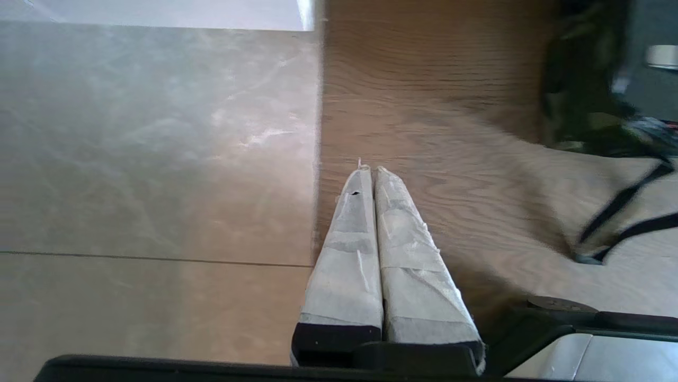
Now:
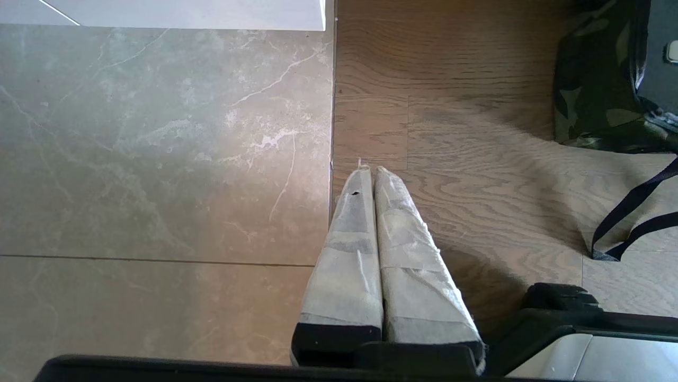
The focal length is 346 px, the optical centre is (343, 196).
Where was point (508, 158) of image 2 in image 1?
[494, 160]
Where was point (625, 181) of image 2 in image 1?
[610, 185]
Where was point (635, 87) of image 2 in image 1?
[614, 91]
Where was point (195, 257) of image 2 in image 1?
[180, 256]
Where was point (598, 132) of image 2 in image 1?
[582, 136]
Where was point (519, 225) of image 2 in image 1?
[504, 228]
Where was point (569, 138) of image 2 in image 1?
[554, 141]
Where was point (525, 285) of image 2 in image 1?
[510, 288]
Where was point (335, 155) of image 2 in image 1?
[321, 155]
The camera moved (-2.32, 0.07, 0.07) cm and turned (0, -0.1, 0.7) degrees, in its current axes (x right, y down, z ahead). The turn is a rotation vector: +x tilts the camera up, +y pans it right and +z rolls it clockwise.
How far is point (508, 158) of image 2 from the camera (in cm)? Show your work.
In image 1: (494, 160)
Lens distortion: small
Without the rotation = (494, 160) rotated by (0, 0.1, -0.7) degrees = (494, 158)
Disparity in x = 494 - 508 = -14 px
Pixels from centre = 494 - 343 = 151 px
Depth = (focal length * move right - pixels from centre * move ahead) / disparity = (346 * (-2.32) - 151 * 0.07) / (-14) = (-802.72 - 10.57) / (-14) = -813.29 / (-14) = 58.1 cm
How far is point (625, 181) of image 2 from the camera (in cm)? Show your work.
In image 1: (610, 185)
Lens distortion: small
Without the rotation = (610, 185) rotated by (0, 0.1, -0.7) degrees = (611, 182)
Disparity in x = 611 - 625 = -14 px
Pixels from centre = 611 - 343 = 268 px
Depth = (focal length * move right - pixels from centre * move ahead) / disparity = (346 * (-2.32) - 268 * 0.07) / (-14) = (-802.72 - 18.76) / (-14) = -821.48 / (-14) = 58.7 cm
